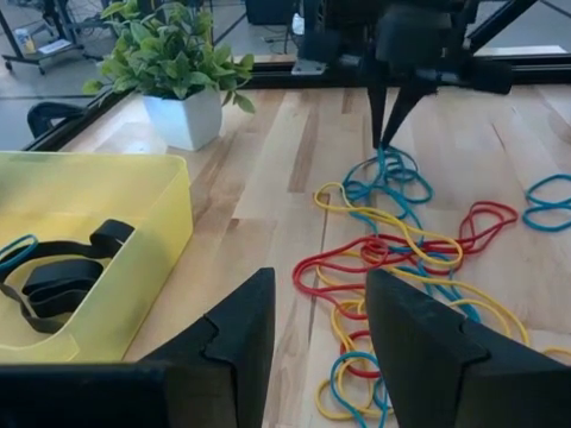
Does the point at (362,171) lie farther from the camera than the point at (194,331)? yes
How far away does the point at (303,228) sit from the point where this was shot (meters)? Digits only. 0.332
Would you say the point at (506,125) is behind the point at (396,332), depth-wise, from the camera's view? yes
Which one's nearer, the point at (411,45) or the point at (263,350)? point at (263,350)
